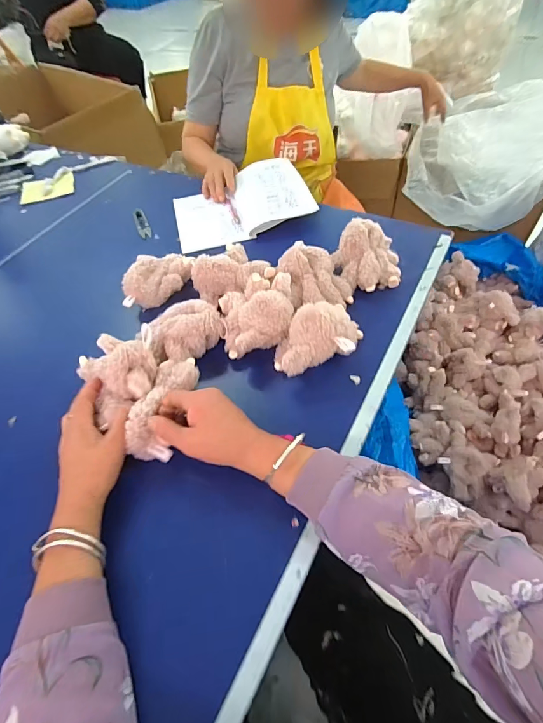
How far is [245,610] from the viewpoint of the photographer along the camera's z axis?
1.199ft

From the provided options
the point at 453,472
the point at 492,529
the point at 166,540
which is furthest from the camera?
the point at 453,472

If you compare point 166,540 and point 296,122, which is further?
point 296,122

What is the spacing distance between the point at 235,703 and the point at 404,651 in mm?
215

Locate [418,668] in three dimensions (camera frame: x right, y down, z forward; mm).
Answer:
(164, 342, 423)

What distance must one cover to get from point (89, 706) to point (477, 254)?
136.1cm

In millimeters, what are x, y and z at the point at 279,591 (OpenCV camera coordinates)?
(8, 226, 372)

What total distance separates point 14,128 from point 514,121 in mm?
1425

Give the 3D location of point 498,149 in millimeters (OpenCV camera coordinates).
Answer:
(669, -624, 1116)

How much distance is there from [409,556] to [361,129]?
1380 millimetres

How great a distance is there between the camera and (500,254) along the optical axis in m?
1.185

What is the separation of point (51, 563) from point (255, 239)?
58.3cm

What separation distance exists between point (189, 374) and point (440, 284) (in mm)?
971

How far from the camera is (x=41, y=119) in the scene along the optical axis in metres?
1.635

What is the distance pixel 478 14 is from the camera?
1.462 meters

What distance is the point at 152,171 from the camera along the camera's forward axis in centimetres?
91.7

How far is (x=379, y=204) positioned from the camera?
1.480 m

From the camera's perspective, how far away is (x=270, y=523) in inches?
16.22

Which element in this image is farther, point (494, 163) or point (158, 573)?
point (494, 163)

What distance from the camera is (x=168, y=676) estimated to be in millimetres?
340

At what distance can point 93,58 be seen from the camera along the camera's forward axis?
1.908 meters

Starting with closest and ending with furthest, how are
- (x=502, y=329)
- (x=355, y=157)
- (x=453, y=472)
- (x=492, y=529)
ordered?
(x=492, y=529) → (x=453, y=472) → (x=502, y=329) → (x=355, y=157)

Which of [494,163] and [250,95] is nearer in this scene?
[250,95]
